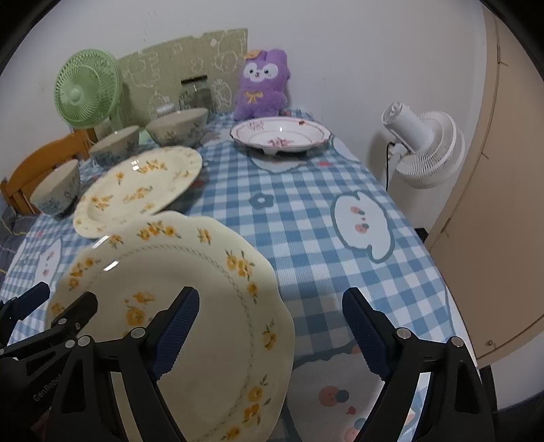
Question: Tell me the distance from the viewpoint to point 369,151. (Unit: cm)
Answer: 69.4 centimetres

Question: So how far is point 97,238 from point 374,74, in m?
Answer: 0.803 metres

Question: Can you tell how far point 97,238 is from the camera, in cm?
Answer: 16.6 centimetres

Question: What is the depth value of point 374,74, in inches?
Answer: 18.6 inches

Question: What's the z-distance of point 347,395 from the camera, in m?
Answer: 0.102 metres

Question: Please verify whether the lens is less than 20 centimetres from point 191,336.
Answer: Yes

